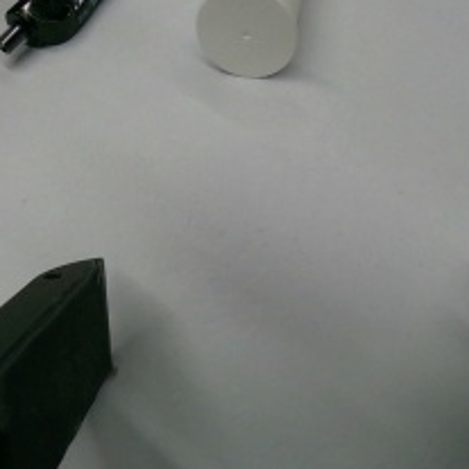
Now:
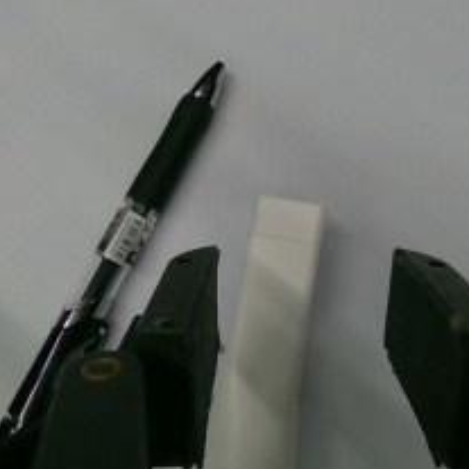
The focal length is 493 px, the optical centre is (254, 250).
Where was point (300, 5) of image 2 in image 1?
out of view
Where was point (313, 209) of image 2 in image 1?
out of view
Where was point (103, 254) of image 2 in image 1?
out of view
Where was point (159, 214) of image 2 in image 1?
out of view
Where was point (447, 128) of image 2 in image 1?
out of view
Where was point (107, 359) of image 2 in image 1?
on the gripper
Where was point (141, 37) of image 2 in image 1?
out of view
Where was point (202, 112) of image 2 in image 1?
out of view
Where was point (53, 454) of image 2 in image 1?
on the gripper
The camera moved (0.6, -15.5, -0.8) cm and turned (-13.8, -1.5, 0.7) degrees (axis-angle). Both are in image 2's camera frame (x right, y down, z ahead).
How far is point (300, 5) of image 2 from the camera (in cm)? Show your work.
Same point in image 1: out of view, so can't triangulate
Depth by eye ≈ 17.3 cm
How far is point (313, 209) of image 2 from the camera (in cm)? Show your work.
Same point in image 1: out of view, so can't triangulate
Depth by eye ≈ 13.2 cm
